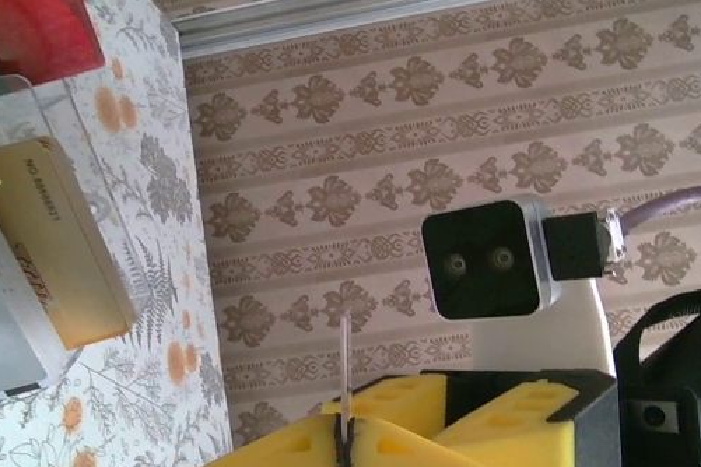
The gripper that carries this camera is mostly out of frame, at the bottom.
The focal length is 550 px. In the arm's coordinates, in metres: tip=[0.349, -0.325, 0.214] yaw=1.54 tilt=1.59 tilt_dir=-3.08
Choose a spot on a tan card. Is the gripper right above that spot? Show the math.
Tan card: at (48, 245)
Where the gripper would land: left of the image
Offset right in the image ~ -0.017 m (measured in the arm's xy plane; from this camera angle, the point appears right of the landing spot)
Offset up in the image ~ 0.117 m
Image right, in the arm's axes = (cos(yaw), sin(yaw)) = (cos(1.54), sin(1.54)) = (0.031, 1.000)
Image up, in the arm's axes = (-sin(yaw), cos(yaw)) = (-1.000, 0.031)
Move = offset right * image right + offset up * image up = -0.017 * (0.031, 1.000) + 0.117 * (-1.000, 0.031) = (-0.118, -0.013) m
Target = tip + move = (0.349, -0.325) + (-0.118, -0.013) = (0.231, -0.338) m
Length of the move = sqrt((-0.118)**2 + (-0.013)**2) = 0.119 m
Lined up (within 0.02 m)? 0.119 >= 0.02, so no
